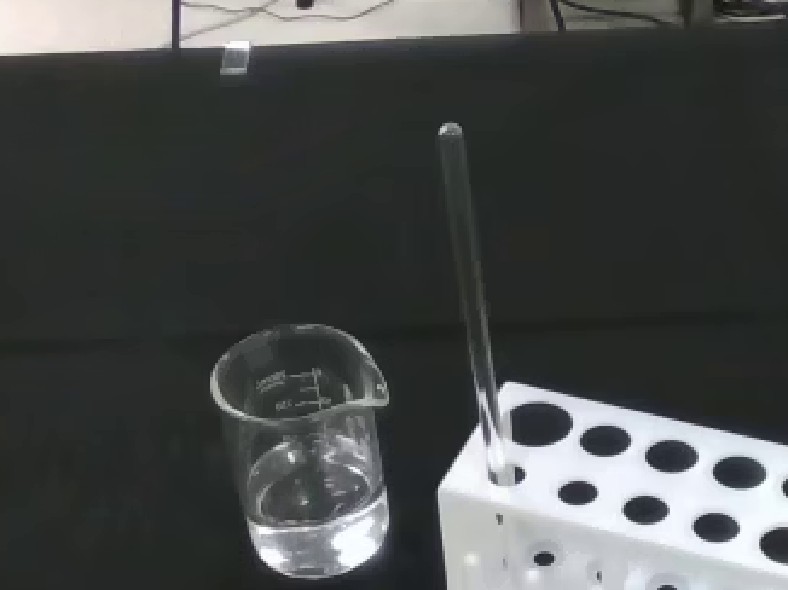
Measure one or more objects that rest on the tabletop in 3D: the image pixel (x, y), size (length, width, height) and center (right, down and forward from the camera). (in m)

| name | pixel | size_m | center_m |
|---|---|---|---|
| clear glass beaker | [298, 405] | [0.069, 0.065, 0.098] | [-0.036, 0.072, 0.666] |

